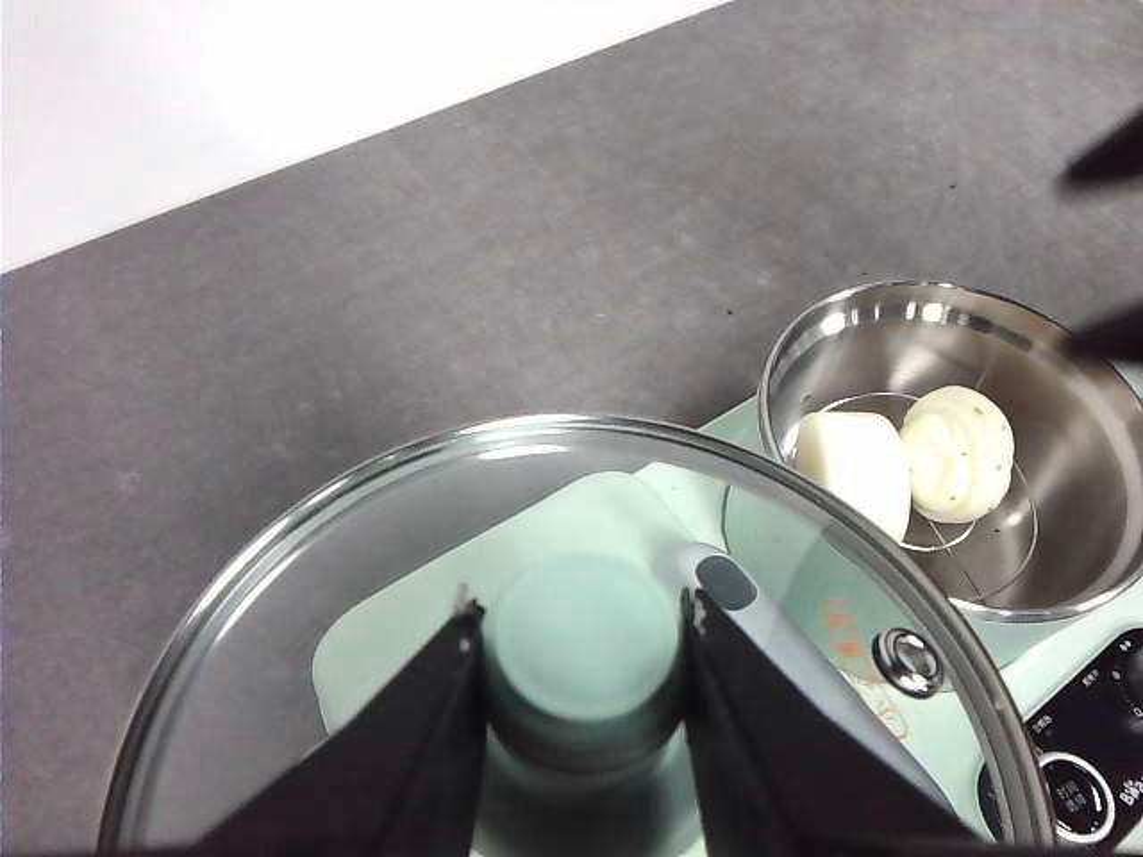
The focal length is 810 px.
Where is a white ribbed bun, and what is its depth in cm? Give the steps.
Position in the image: (959, 452)
Endpoints: (947, 386), (972, 521)
Apparent span = √((972 - 947)² + (521 - 386)²) = 137 px
Real span ≈ 6.1 cm
Depth = focal length · real span / apparent span = 810 · 6.1 / 137 = 36.1 cm
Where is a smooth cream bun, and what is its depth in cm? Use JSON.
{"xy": [854, 463], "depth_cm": 33.8}
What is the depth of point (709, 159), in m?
0.621
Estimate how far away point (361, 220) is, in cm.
57.3
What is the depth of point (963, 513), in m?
0.351
